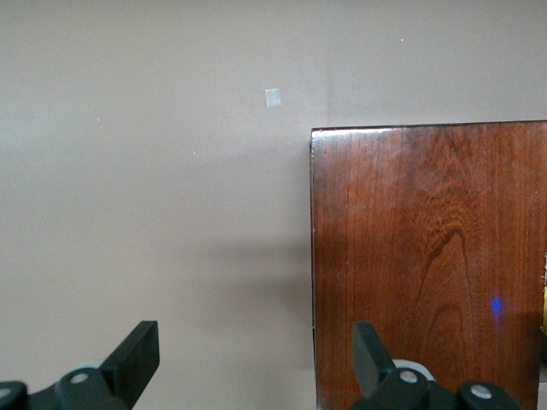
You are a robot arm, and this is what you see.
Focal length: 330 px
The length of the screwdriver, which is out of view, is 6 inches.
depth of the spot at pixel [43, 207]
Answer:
61.5 cm.
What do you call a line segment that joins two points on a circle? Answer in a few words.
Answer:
A chord
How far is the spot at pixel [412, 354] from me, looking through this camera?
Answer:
38.3 cm.
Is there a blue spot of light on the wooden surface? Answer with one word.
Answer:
Yes
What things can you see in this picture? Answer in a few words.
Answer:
Wooden panel, pale wall, small whitish square, black gripper fingers
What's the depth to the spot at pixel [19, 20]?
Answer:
57.2 cm.
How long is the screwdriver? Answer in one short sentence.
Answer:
The screwdriver is 6 inches long.
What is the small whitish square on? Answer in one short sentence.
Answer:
The small whitish square is on the pale wall.
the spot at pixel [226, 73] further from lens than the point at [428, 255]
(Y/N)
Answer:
Y.
